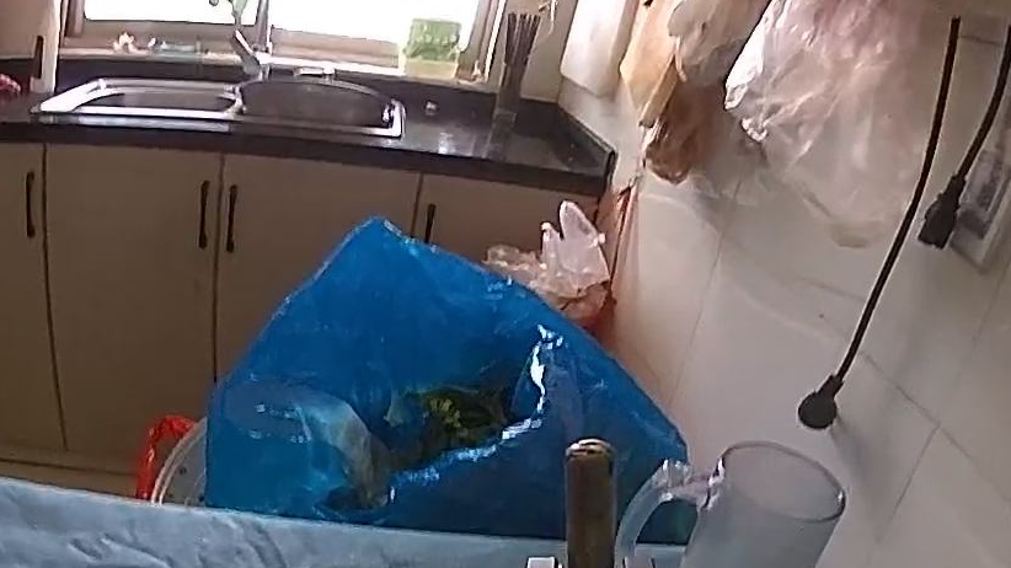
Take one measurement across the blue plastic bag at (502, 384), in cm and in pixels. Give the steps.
Physical size ~ 41.0 cm
Edges: (244, 358), (650, 400)
Apparent size = sqrt((650 - 244)**2 + (400 - 358)**2) = 408 px
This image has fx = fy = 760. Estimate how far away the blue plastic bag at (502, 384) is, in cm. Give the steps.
Depth = focal length * physical size / apparent size = 760 * 41.0 / 408 = 76.4 cm
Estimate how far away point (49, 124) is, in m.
1.062
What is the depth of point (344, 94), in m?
1.311
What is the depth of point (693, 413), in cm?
98.1
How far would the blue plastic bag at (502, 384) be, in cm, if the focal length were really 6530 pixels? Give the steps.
Depth = focal length * physical size / apparent size = 6530 * 41.0 / 408 = 656.2 cm
